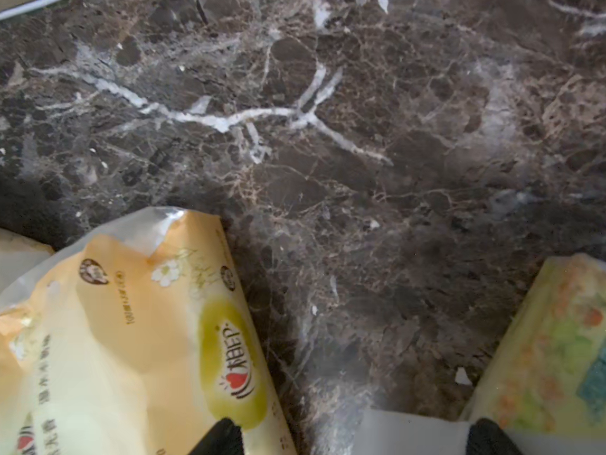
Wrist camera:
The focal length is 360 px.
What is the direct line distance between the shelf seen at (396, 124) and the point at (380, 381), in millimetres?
My estimate is 103 mm.
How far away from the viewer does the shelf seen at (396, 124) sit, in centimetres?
Depth: 15.4 cm.
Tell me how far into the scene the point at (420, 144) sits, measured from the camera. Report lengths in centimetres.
That's 14.9 cm.
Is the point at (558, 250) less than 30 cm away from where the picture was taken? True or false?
True.
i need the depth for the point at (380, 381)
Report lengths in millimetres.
It's about 145 mm away.
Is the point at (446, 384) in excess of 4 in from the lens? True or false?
True.
